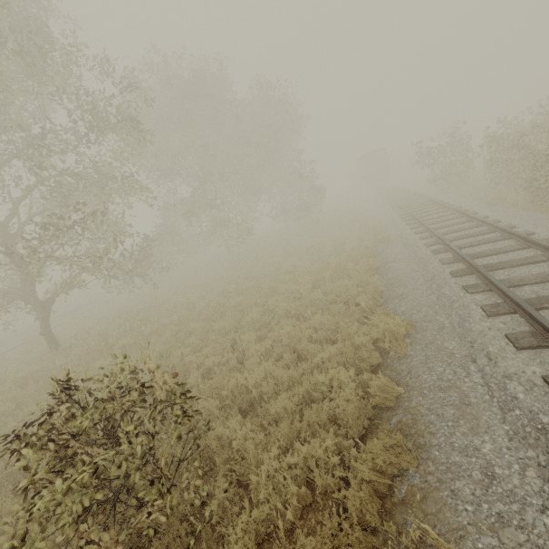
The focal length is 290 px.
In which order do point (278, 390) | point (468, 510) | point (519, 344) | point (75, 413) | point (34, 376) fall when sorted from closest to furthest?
point (468, 510) → point (75, 413) → point (519, 344) → point (278, 390) → point (34, 376)

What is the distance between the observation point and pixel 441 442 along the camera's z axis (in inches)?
137

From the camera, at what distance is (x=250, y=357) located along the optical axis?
7.24 meters

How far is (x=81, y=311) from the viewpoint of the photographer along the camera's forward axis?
69.1 feet

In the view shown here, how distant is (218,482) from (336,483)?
156 centimetres

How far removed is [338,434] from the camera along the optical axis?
4.58 m

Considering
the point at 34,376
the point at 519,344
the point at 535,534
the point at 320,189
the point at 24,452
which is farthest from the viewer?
the point at 320,189

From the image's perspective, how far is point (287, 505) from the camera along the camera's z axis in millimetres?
3541

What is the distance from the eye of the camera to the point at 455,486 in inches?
118

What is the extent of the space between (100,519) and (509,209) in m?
15.1

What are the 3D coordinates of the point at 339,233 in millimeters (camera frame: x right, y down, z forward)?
(4123, -2645, 18640)

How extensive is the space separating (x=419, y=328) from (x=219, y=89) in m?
23.2

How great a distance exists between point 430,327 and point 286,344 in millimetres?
3296

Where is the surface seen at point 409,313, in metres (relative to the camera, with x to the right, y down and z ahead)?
(2.99, 0.85, 6.48)

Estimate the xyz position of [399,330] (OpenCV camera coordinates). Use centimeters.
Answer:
(222, 99, 523)

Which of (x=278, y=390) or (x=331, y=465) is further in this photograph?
(x=278, y=390)

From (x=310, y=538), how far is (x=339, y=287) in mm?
7149

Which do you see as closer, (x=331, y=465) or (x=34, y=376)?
(x=331, y=465)

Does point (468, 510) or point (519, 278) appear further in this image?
point (519, 278)

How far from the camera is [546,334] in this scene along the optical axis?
14.0 feet

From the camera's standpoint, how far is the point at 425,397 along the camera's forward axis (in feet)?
13.7

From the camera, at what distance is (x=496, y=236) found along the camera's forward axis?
8.70m
